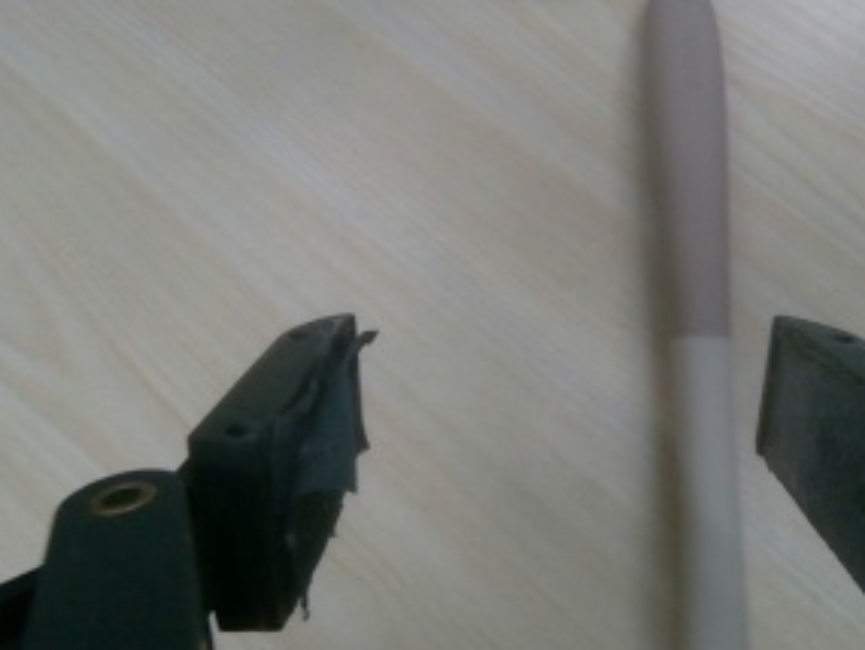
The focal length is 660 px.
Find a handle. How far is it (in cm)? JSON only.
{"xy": [690, 223], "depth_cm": 18.2}
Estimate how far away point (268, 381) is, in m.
0.08
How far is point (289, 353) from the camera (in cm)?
8.5
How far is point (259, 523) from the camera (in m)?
0.07
